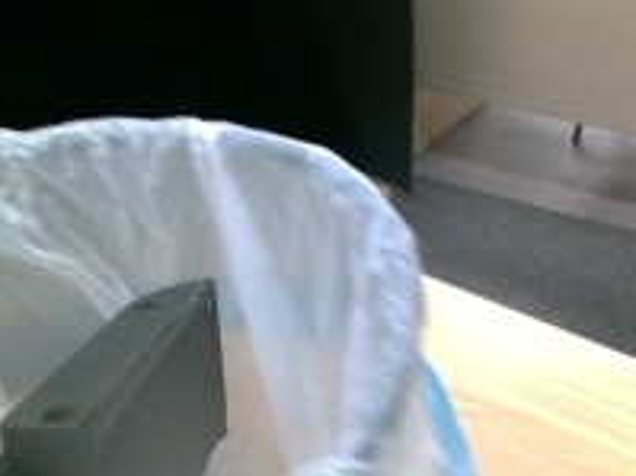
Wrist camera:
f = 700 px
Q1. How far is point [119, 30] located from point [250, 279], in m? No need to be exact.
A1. 1.2

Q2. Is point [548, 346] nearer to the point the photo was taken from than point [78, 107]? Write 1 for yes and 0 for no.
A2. 1

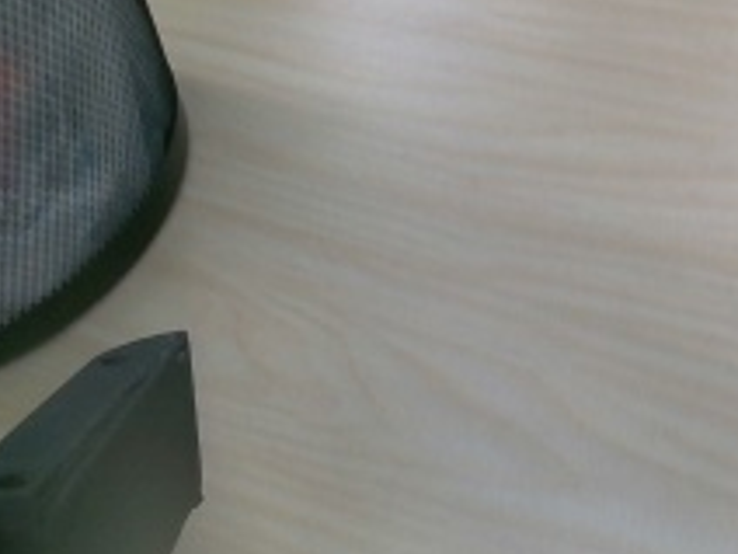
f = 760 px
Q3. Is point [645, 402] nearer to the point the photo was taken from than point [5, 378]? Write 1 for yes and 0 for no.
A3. 1

